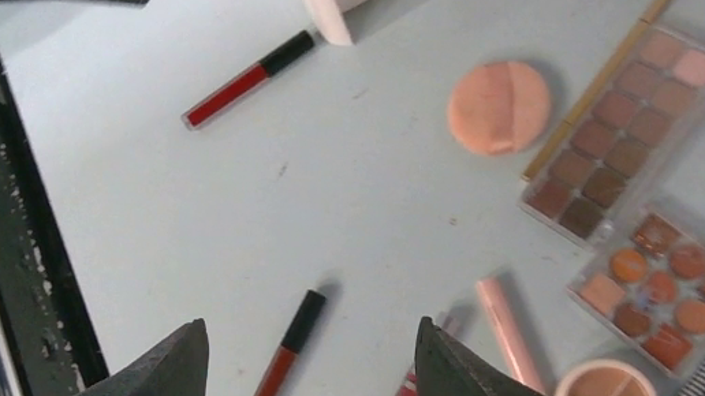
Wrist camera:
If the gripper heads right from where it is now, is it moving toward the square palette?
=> yes
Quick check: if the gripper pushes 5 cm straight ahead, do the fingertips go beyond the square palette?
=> no
